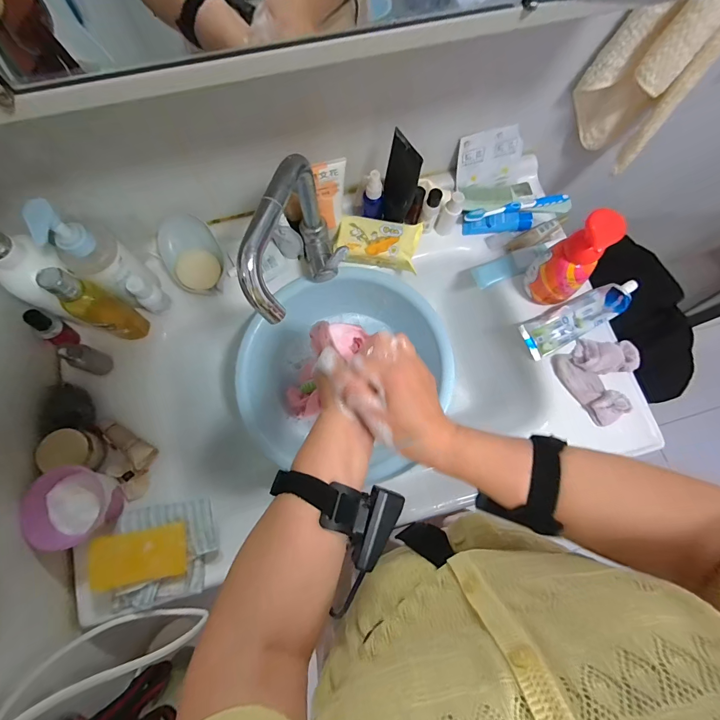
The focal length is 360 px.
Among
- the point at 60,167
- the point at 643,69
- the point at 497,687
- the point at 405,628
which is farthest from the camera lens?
the point at 60,167

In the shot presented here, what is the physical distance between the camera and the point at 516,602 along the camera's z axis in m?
0.236

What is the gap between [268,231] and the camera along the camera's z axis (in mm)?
350

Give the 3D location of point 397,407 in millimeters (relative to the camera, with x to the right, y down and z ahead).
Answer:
(33, 41, 314)

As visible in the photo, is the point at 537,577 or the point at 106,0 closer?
the point at 537,577

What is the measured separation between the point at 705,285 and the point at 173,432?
6.742ft

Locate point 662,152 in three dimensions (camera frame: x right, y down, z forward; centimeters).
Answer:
(109.6, -75.5, 131.3)

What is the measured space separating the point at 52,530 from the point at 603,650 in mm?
518

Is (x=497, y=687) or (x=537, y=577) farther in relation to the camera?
(x=537, y=577)

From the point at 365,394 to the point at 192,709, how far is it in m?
0.232

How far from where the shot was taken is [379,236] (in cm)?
54.6

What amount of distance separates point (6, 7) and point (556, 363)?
3.182ft

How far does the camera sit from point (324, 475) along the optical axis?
0.303 m

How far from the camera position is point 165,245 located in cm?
52.4

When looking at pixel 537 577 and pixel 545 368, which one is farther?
pixel 545 368

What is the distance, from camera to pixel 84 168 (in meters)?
0.529

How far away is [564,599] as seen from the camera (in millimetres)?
219

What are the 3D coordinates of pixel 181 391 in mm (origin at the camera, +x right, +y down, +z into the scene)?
(-273, 49, 555)

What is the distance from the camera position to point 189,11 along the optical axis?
447 mm

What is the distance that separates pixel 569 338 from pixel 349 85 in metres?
0.470

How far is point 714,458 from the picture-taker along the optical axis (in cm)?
147.3

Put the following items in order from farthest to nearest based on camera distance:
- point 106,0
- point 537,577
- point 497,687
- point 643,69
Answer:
point 106,0
point 643,69
point 537,577
point 497,687

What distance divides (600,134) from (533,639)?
68.5 centimetres
